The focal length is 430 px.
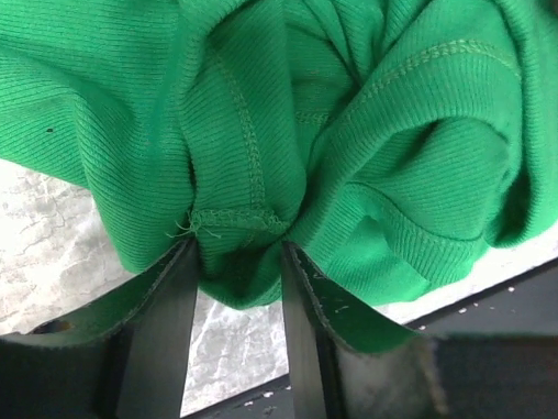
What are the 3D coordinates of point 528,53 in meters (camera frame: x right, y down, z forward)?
(0.077, -0.048, 0.134)

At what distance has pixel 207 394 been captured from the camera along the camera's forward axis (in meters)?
0.211

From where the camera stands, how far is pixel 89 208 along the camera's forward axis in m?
0.157

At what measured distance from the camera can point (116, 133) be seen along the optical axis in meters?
0.122

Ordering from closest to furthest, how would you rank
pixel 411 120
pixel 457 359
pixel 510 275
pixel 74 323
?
pixel 457 359 → pixel 74 323 → pixel 411 120 → pixel 510 275

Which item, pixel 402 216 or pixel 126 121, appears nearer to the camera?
pixel 126 121

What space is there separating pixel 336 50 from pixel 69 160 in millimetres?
96

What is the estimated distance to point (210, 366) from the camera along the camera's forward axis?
20.6cm

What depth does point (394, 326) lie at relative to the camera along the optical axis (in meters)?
0.080

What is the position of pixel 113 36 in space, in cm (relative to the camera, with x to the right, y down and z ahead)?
(-5.2, -5.4, 13.0)

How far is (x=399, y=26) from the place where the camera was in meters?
0.137

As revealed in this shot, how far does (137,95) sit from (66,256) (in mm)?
70

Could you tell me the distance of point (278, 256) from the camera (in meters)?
0.148

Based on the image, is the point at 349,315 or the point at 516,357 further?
the point at 349,315

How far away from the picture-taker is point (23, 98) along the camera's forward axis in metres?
0.114

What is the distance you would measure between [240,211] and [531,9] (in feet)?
0.351

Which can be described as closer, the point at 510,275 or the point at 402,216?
the point at 402,216

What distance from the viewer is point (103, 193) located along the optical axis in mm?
121

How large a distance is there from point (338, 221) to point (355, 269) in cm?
3.4

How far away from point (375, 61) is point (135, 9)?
0.080 metres

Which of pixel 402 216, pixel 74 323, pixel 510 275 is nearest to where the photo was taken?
pixel 74 323

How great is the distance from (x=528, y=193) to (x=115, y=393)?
15.4 centimetres

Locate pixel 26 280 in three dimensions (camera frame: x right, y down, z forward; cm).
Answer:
(-9.4, 2.7, 15.6)
